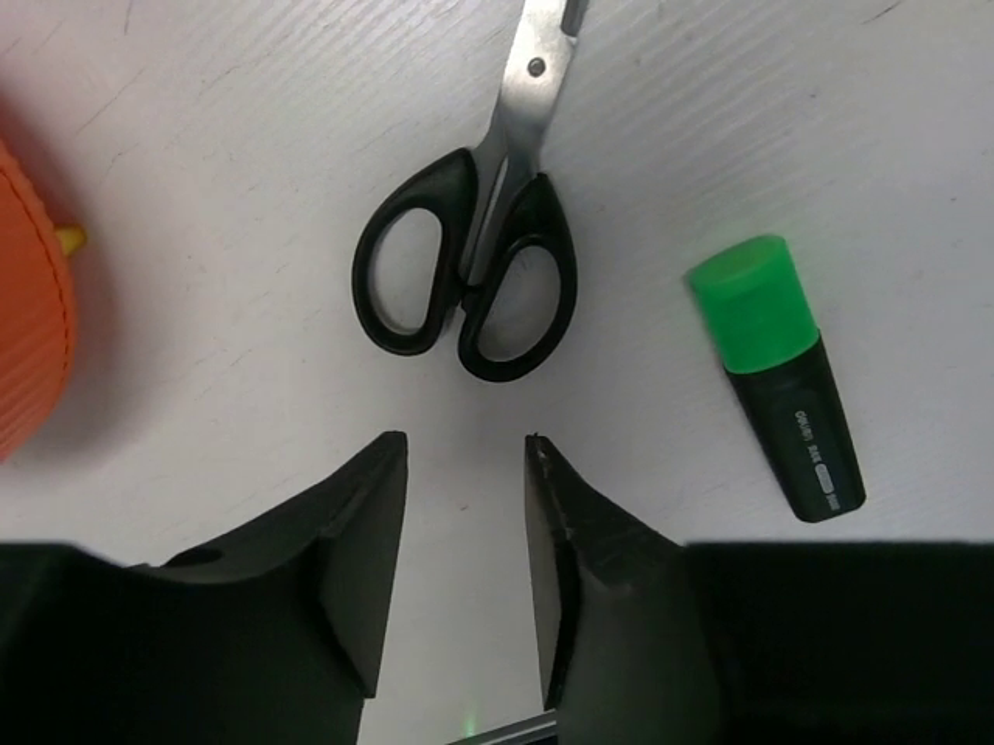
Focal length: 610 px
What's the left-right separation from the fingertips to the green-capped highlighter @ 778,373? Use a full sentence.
The arm's lateral step to align the jaws with the green-capped highlighter @ 778,373 is 8.9 cm right.

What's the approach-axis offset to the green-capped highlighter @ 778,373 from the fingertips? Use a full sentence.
Projected onto the approach axis, the distance from the fingertips to the green-capped highlighter @ 778,373 comes to 2.9 cm.

